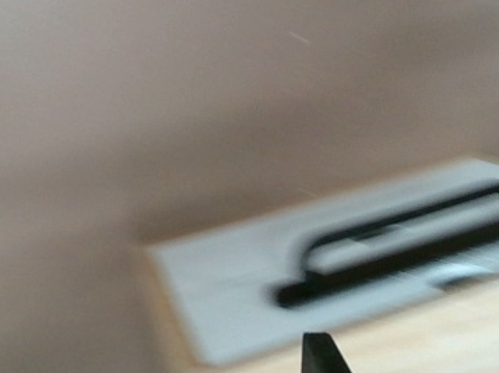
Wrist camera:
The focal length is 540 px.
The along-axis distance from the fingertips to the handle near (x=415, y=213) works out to 24 cm.
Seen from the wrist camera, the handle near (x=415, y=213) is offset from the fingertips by 19 cm to the right.
